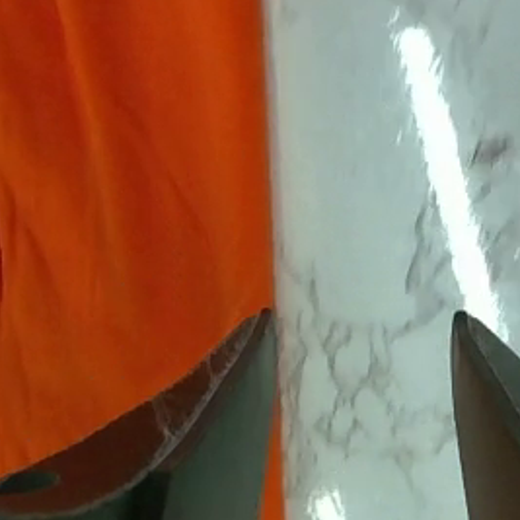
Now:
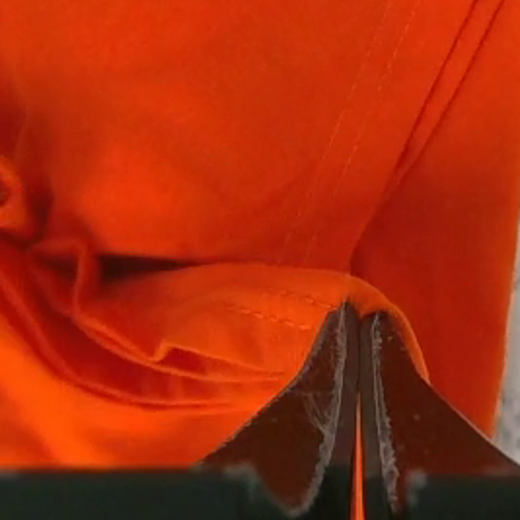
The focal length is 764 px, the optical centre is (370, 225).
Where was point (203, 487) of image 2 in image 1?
on the gripper
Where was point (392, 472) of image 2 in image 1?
on the gripper
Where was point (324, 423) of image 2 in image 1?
on the gripper
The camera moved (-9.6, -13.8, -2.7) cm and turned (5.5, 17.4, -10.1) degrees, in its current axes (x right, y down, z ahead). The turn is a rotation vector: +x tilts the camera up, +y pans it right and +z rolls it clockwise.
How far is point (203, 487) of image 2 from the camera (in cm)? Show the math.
In image 1: it moves with the camera, so can't triangulate
Estimated depth ≈ 3.4 cm
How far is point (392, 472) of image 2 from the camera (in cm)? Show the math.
In image 1: it moves with the camera, so can't triangulate
Estimated depth ≈ 7.6 cm
